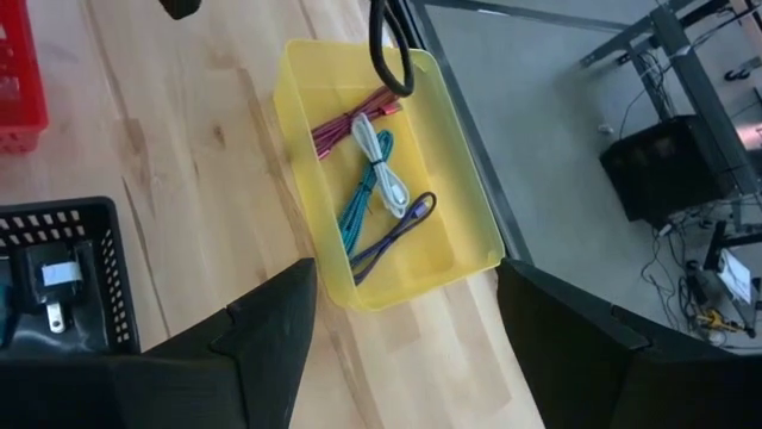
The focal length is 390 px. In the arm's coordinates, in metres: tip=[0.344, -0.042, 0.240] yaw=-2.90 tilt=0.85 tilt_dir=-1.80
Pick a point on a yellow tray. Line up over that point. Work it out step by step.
Yellow tray: pixel (469, 215)
Going straight down, the gripper lands at: (250, 337)
Error right in the picture ≈ 0.224 m
Error up in the picture ≈ 0.140 m
Picture right, in the arm's axes = (cos(yaw), sin(yaw)) = (cos(-2.90), sin(-2.90)) = (-0.971, -0.239)
Picture up, in the arm's axes = (-sin(yaw), cos(yaw)) = (0.239, -0.971)
Move = error right × picture right + error up × picture up = 0.224 × (-0.971, -0.239) + 0.140 × (0.239, -0.971) = (-0.184, -0.189) m
Goal = tip + move = (0.344, -0.042) + (-0.184, -0.189) = (0.160, -0.231) m
Length of the move = √((-0.184)² + (-0.189)²) = 0.264 m
Lined up before moving (within 0.02 m)? 0.264 ≥ 0.02, so no
